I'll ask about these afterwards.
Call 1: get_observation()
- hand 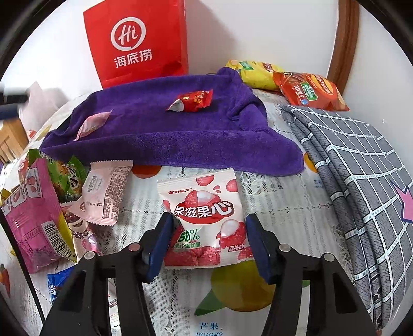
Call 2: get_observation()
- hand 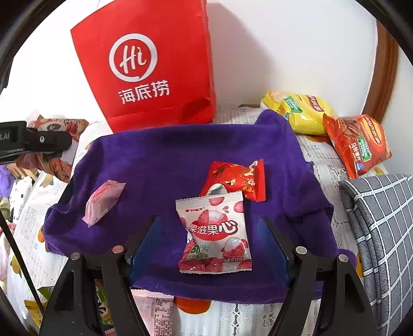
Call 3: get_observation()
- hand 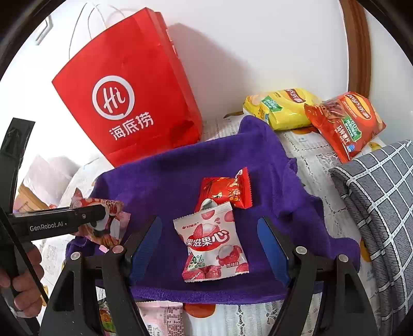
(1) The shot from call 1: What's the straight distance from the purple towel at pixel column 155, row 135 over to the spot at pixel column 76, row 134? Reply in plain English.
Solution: As the crow flies, the purple towel at pixel column 155, row 135 to the spot at pixel column 76, row 134 is 21 cm.
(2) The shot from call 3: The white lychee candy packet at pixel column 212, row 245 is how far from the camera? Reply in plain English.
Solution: The white lychee candy packet at pixel column 212, row 245 lies at roughly 14 cm from the camera.
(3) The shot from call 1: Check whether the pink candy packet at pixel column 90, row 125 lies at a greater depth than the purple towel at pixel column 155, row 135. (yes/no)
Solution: Yes
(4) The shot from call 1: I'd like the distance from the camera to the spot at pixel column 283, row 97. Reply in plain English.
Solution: The depth of the spot at pixel column 283, row 97 is 30 cm.
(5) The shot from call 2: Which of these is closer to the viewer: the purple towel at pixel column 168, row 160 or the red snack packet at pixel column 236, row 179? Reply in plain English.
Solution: Between the purple towel at pixel column 168, row 160 and the red snack packet at pixel column 236, row 179, the one that comes first in depth is the red snack packet.
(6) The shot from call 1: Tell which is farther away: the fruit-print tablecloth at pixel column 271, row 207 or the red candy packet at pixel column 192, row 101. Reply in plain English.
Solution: When the fruit-print tablecloth at pixel column 271, row 207 and the red candy packet at pixel column 192, row 101 are compared by camera distance, the farther is the red candy packet.
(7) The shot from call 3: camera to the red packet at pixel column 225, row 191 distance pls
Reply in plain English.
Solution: Measured from the camera, the red packet at pixel column 225, row 191 is 18 cm away.
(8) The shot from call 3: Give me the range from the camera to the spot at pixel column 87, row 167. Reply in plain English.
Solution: The spot at pixel column 87, row 167 lies at roughly 41 cm from the camera.
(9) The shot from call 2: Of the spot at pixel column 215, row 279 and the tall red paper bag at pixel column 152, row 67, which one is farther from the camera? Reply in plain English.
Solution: As for the tall red paper bag at pixel column 152, row 67 and the spot at pixel column 215, row 279, the farther away is the tall red paper bag at pixel column 152, row 67.
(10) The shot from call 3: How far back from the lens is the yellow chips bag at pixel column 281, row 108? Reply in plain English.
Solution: The range from the camera to the yellow chips bag at pixel column 281, row 108 is 24 cm.
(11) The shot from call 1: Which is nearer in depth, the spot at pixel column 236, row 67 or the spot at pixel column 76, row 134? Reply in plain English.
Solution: Between the spot at pixel column 236, row 67 and the spot at pixel column 76, row 134, the one that comes first in depth is the spot at pixel column 76, row 134.
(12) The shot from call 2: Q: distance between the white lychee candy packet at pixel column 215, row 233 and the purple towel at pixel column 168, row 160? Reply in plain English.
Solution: The distance separating the white lychee candy packet at pixel column 215, row 233 and the purple towel at pixel column 168, row 160 is roughly 13 cm.
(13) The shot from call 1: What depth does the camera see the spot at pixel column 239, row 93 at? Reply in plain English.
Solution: Judging by eye, the spot at pixel column 239, row 93 is 20 cm from the camera.
